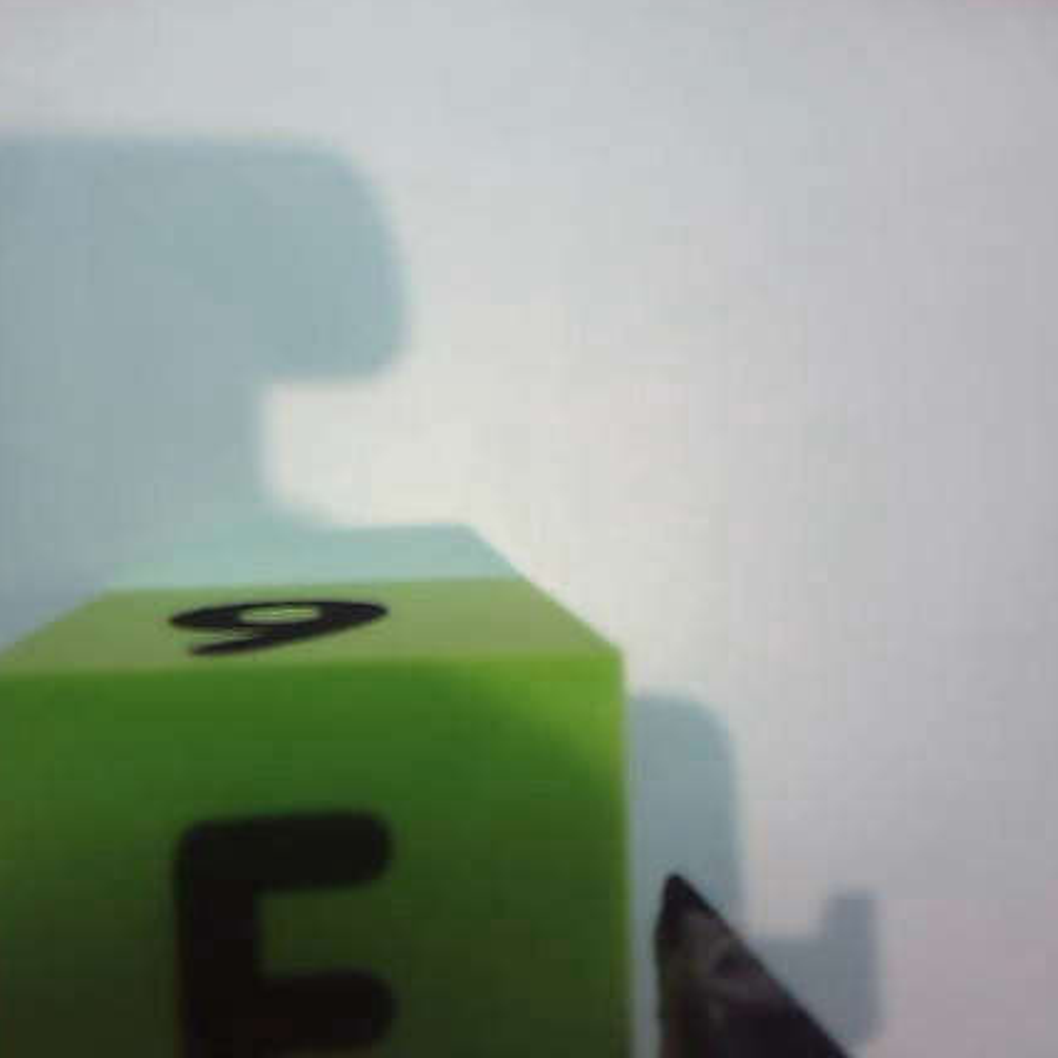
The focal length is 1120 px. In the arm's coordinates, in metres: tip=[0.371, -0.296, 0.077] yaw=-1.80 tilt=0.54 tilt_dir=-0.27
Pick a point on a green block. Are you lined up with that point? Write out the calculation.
Green block: pixel (318, 823)
Going straight down, the gripper lands at: (283, 917)
Gap right in the picture ≈ 0.003 m
Gap up in the picture ≈ 0.011 m
Picture right, in the arm's axes = (cos(yaw), sin(yaw)) = (cos(-1.80), sin(-1.80)) = (-0.227, -0.974)
Picture up, in the arm's axes = (-sin(yaw), cos(yaw)) = (0.974, -0.227)
Move = gap right * picture right + gap up * picture up = 0.003 * (-0.227, -0.974) + 0.011 * (0.974, -0.227) = (0.010, -0.005) m
Target = tip + move = (0.371, -0.296) + (0.010, -0.005) = (0.381, -0.301) m
Length of the move = sqrt(0.010^2 + (-0.005)^2) = 0.011 m
Lined up (within 0.02 m)? 0.011 < 0.02, so yes
